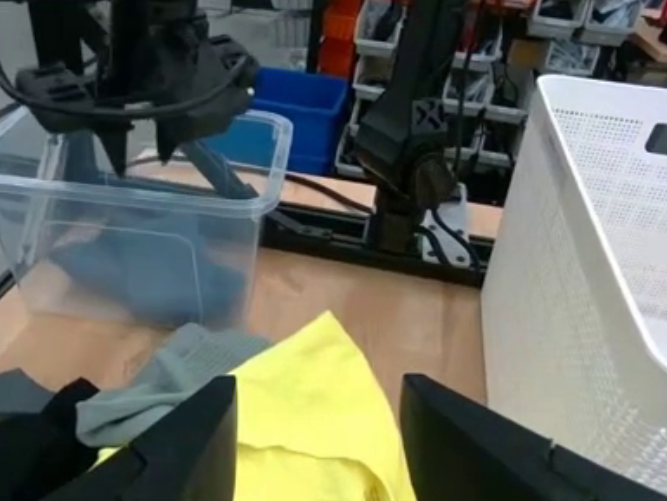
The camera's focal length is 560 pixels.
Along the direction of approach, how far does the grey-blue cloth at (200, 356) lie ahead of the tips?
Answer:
303 millimeters
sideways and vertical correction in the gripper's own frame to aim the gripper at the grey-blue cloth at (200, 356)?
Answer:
59 millimeters to the left and 139 millimeters down
